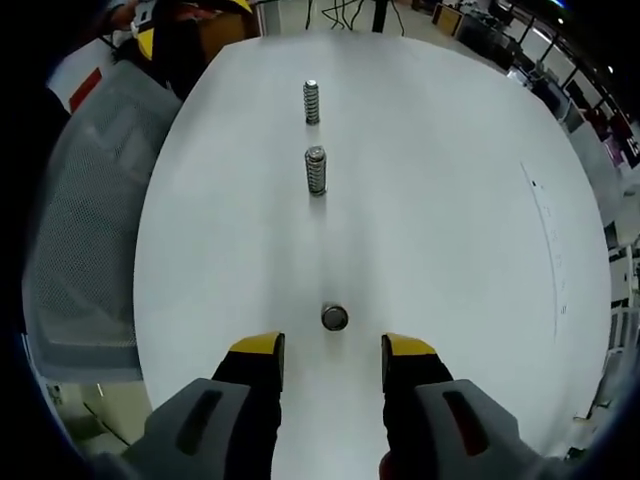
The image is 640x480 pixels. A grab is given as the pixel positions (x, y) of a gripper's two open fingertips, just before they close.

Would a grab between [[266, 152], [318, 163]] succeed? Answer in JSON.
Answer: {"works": false, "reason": "finger_hits_object"}

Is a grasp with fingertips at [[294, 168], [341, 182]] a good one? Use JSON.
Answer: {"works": true}

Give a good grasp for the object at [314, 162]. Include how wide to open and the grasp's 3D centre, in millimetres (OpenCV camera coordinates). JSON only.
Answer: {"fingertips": [[298, 171], [336, 179]], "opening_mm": 32, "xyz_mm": [-9, -57, 167]}

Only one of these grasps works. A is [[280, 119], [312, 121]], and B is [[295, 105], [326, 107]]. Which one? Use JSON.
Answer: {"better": "B", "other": "misses"}

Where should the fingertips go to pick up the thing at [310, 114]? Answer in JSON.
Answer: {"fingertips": [[298, 94], [326, 117]]}

